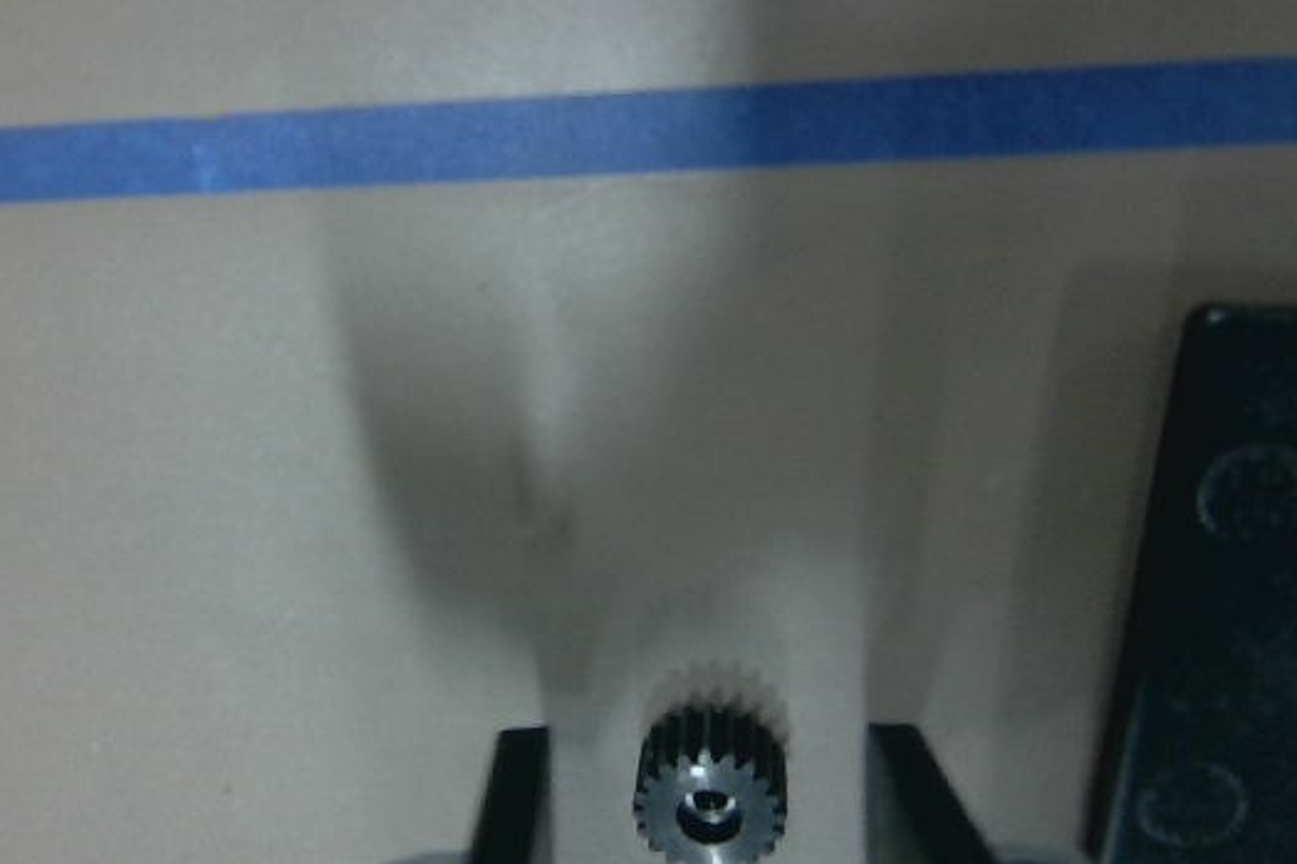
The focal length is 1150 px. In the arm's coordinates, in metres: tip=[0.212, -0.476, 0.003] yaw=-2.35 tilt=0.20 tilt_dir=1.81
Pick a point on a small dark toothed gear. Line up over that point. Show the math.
Small dark toothed gear: at (714, 766)
Going straight down, the gripper lands at: (707, 790)
Error right in the image ≈ 0.001 m
Error up in the image ≈ 0.004 m
Image right, in the arm's axes = (cos(yaw), sin(yaw)) = (cos(-2.35), sin(-2.35)) = (-0.703, -0.711)
Image up, in the arm's axes = (-sin(yaw), cos(yaw)) = (0.711, -0.703)
Move = error right × image right + error up × image up = 0.001 × (-0.703, -0.711) + 0.004 × (0.711, -0.703) = (0.002, -0.004) m
Target = tip + move = (0.212, -0.476) + (0.002, -0.004) = (0.214, -0.480) m
Length of the move = √(0.002² + (-0.004)²) = 0.004 m
Lined up to begin with (within 0.02 m)? 0.004 < 0.02, so yes
